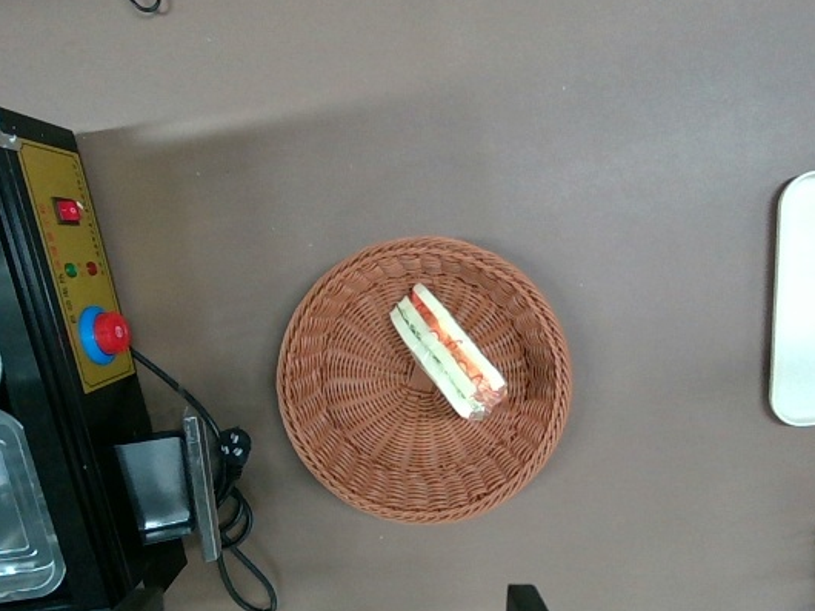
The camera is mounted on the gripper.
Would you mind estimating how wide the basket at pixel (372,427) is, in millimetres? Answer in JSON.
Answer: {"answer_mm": 291}
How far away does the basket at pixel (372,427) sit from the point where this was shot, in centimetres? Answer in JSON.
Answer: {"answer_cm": 64}
